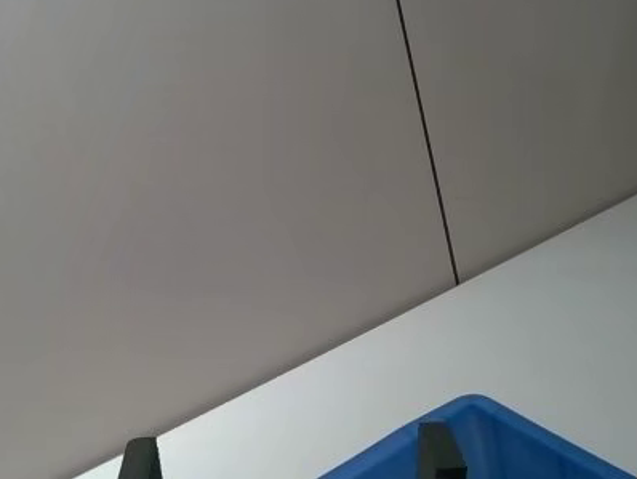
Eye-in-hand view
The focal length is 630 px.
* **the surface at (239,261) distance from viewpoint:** 592 mm.
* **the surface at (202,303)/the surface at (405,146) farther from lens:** The surface at (405,146).
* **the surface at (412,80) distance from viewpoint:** 666 mm.
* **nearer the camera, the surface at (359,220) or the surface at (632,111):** The surface at (359,220).
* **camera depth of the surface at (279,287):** 620 mm.
